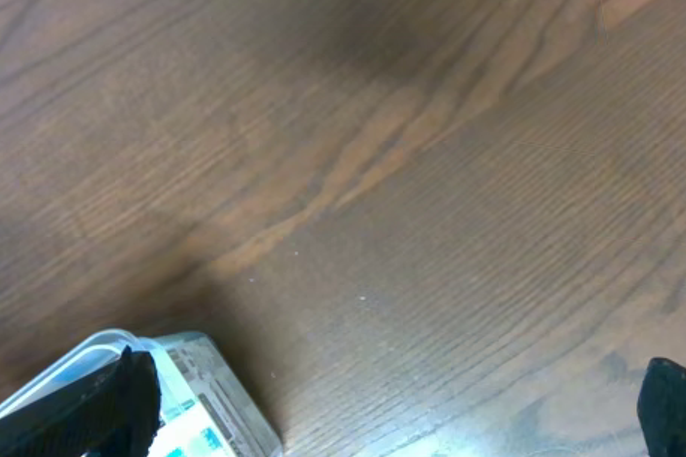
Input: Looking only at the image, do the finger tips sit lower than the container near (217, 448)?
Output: no
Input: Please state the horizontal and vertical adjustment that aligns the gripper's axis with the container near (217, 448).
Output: 10.4 cm to the left, 16.3 cm down
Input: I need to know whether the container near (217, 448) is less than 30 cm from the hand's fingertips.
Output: yes
